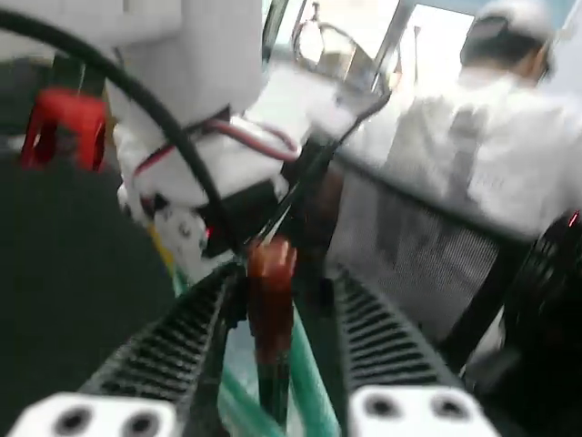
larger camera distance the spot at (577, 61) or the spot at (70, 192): The spot at (577, 61)
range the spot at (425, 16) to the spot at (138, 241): 228.8 centimetres
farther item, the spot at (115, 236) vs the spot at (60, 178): The spot at (60, 178)
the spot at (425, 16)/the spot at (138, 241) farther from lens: The spot at (425, 16)
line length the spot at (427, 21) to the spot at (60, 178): 224.3 centimetres
